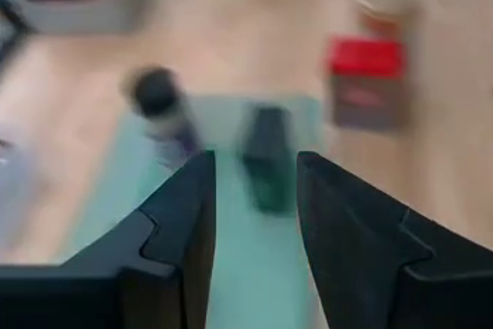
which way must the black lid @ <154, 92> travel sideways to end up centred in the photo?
Right
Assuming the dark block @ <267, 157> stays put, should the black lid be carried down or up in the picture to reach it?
Down
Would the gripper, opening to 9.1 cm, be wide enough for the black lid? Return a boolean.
True
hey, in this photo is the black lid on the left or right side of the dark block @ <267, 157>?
Left
